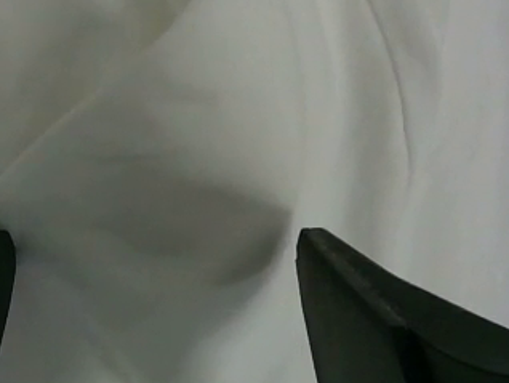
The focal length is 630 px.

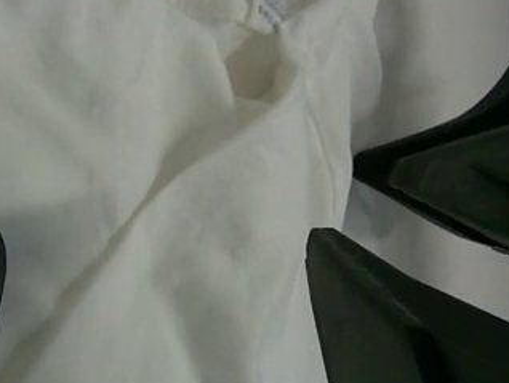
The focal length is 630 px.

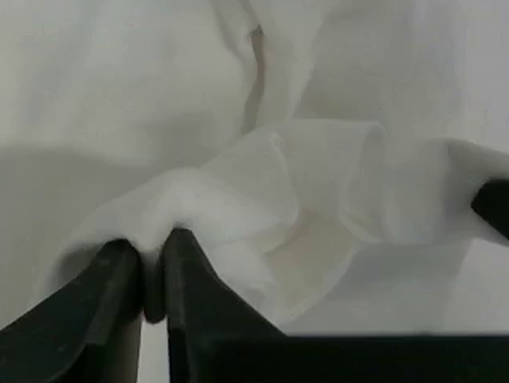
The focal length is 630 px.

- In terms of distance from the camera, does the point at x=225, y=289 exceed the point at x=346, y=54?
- no
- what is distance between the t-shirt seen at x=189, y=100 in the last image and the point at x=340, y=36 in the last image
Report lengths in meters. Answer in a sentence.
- The straight-line distance between the t-shirt seen at x=189, y=100 in the last image and the point at x=340, y=36 in the last image is 0.08 m.
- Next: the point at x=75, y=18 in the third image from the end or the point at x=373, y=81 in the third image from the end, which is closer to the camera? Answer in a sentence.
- Of the point at x=75, y=18 in the third image from the end and the point at x=373, y=81 in the third image from the end, nearest the camera position is the point at x=75, y=18 in the third image from the end.
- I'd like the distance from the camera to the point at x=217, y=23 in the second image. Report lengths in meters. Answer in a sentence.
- Measured from the camera, the point at x=217, y=23 in the second image is 0.22 m away.
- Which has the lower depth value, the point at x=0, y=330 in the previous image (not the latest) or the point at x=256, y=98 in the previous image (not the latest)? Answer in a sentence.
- When the point at x=0, y=330 in the previous image (not the latest) and the point at x=256, y=98 in the previous image (not the latest) are compared by distance to the camera, the closer is the point at x=0, y=330 in the previous image (not the latest).
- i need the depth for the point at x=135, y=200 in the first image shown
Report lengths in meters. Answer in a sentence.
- The point at x=135, y=200 in the first image shown is at a depth of 0.15 m.
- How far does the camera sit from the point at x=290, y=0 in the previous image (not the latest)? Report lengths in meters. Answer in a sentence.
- From the look of it, the point at x=290, y=0 in the previous image (not the latest) is 0.26 m from the camera.
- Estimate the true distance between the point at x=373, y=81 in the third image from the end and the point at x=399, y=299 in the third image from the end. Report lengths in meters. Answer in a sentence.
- Between the point at x=373, y=81 in the third image from the end and the point at x=399, y=299 in the third image from the end, the distance is 0.09 m.
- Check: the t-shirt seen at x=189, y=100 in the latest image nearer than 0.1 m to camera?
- no
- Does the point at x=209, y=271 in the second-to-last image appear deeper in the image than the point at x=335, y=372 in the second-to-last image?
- yes
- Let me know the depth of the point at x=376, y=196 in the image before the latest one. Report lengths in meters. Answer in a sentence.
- The point at x=376, y=196 in the image before the latest one lies at roughly 0.34 m from the camera.
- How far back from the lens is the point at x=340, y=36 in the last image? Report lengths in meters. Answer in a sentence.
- The camera is separated from the point at x=340, y=36 in the last image by 0.28 m.
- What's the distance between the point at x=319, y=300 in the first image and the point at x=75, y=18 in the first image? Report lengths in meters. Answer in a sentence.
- Taking depth into account, the point at x=319, y=300 in the first image and the point at x=75, y=18 in the first image are 0.08 m apart.
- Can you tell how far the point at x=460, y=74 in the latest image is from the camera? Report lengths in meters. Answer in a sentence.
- Looking through the camera, the point at x=460, y=74 in the latest image is about 0.32 m away.
